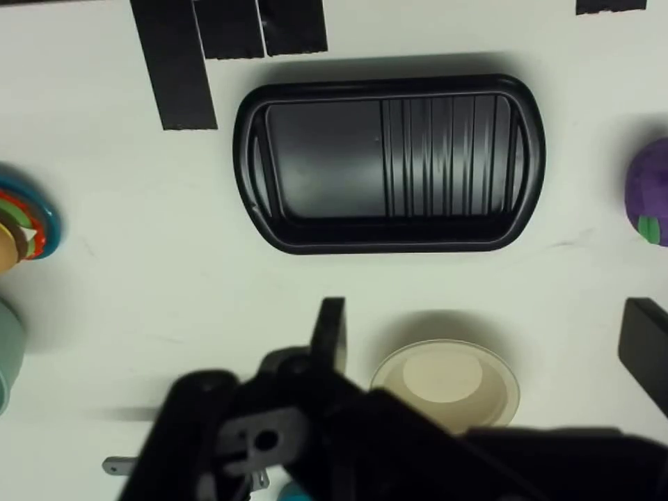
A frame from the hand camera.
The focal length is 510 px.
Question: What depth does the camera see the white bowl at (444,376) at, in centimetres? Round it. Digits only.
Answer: 56

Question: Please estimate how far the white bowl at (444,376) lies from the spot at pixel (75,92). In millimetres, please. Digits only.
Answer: 455

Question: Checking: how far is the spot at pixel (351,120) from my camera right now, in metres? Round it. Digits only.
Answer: 0.44

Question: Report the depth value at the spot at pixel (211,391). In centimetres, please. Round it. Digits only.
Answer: 11

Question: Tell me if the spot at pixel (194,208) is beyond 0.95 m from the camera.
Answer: no

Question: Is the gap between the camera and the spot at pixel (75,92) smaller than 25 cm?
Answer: no

